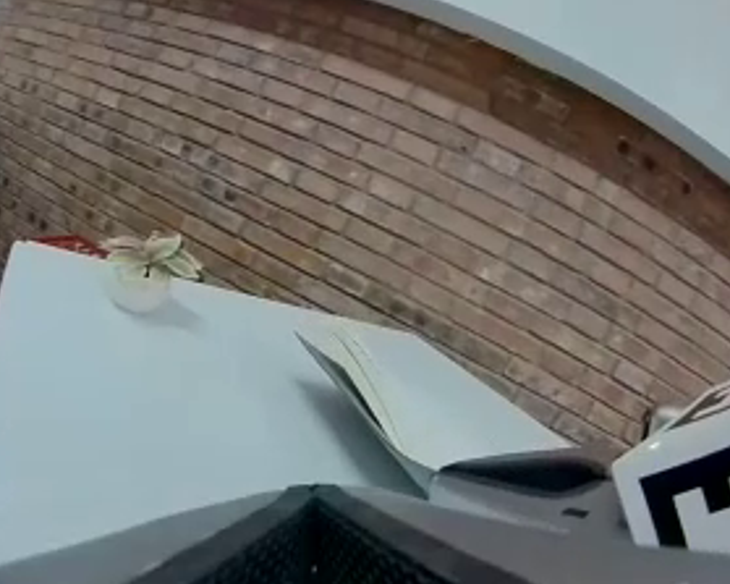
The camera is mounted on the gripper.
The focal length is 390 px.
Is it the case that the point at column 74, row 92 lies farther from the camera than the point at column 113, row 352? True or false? true
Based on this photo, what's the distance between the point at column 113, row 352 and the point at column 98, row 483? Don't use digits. fourteen centimetres
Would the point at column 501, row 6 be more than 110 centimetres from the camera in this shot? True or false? false
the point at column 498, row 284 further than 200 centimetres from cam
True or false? false
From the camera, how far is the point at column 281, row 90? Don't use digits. ninety-two centimetres
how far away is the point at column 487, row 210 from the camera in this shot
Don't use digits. eighty-nine centimetres
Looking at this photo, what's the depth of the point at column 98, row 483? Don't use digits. seventeen centimetres
